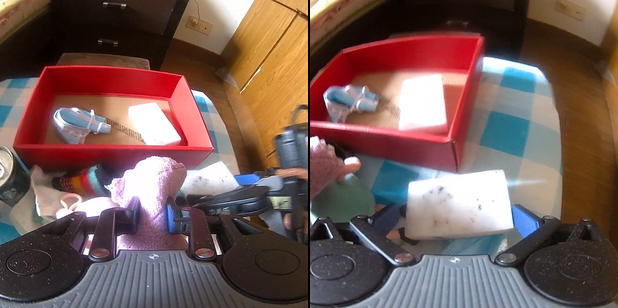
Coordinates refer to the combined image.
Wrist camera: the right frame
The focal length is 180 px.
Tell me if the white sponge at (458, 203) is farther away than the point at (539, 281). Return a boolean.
True
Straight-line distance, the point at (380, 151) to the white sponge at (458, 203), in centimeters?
11.9 cm
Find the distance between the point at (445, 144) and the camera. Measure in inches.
5.6 in
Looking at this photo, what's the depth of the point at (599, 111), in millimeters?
576 mm
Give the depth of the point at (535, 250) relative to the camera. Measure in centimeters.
6.1 cm
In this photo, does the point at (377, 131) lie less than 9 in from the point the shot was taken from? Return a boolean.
True
